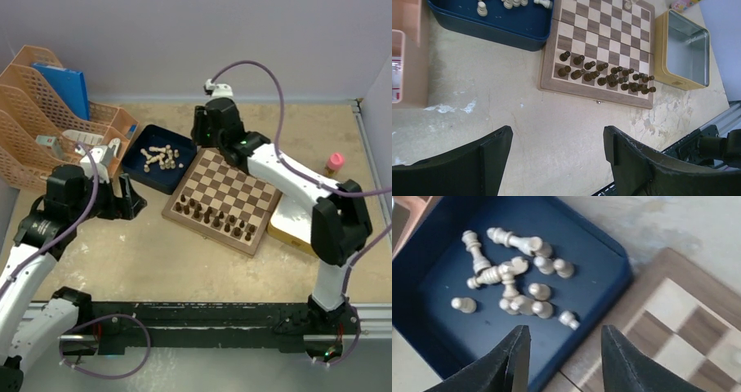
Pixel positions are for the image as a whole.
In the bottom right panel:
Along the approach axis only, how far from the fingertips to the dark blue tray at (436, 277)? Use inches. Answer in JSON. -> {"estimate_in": 6.9}
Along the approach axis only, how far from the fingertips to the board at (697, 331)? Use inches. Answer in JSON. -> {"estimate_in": 3.0}
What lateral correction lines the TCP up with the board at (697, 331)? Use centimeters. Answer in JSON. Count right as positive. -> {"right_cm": 10.7}
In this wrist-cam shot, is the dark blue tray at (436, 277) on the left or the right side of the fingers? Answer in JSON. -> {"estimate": "left"}
